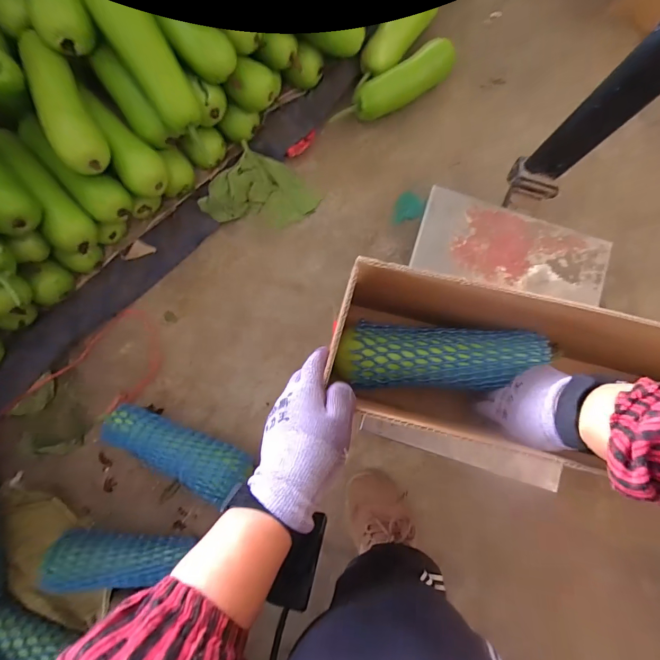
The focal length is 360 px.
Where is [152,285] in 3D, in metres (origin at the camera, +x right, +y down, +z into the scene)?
(-0.320, -0.080, 0.647)

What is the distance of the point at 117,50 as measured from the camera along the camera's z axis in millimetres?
516

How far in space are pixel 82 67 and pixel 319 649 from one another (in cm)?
83.0

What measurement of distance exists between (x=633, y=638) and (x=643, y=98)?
788 millimetres

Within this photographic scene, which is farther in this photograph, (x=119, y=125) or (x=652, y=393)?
(x=119, y=125)

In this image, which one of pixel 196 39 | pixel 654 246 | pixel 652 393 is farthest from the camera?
pixel 654 246

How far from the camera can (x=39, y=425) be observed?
1.978ft

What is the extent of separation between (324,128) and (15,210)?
1.663 feet

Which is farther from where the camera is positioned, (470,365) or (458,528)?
(458,528)

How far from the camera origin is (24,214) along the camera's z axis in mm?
505

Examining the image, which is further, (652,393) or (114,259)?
(114,259)

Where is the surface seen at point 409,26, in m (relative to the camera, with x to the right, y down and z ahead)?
(0.144, -0.547, 0.646)

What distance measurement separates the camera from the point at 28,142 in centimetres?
58.2

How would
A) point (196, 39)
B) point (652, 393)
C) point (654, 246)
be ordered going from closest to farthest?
point (652, 393)
point (196, 39)
point (654, 246)

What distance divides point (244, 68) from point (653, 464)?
0.69 meters

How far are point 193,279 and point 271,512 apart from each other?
487 mm

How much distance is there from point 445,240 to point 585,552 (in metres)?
0.57

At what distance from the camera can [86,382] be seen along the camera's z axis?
0.61 m

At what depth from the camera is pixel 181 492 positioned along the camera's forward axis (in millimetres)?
596

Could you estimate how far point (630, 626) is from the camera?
1.897 feet

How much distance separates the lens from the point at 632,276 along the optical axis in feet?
2.04

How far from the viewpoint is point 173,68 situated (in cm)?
52.5

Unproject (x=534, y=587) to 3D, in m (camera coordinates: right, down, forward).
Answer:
(0.342, 0.432, 0.600)
